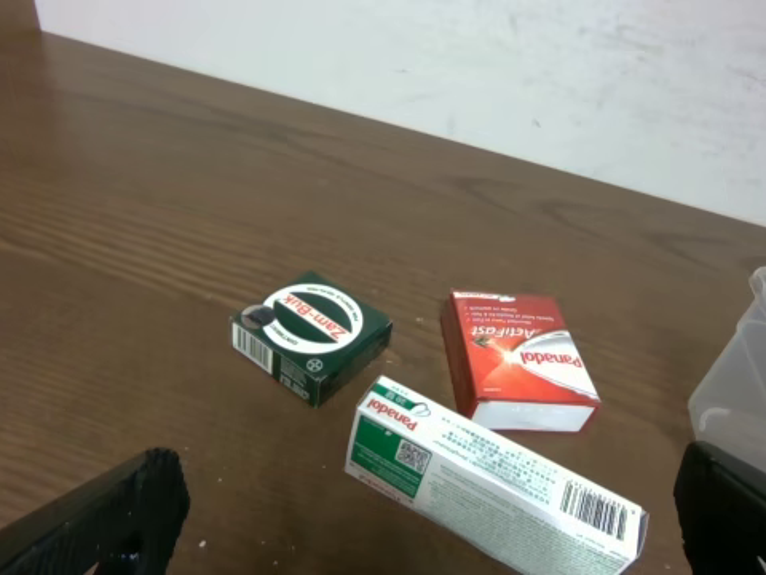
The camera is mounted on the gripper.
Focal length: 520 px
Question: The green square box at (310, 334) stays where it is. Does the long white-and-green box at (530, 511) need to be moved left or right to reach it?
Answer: left

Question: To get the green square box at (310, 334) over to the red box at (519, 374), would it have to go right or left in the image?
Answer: right

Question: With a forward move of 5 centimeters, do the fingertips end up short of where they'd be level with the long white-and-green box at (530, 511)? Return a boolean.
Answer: true

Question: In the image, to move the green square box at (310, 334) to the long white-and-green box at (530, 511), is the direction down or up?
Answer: down

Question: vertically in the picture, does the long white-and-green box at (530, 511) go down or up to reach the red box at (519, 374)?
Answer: up

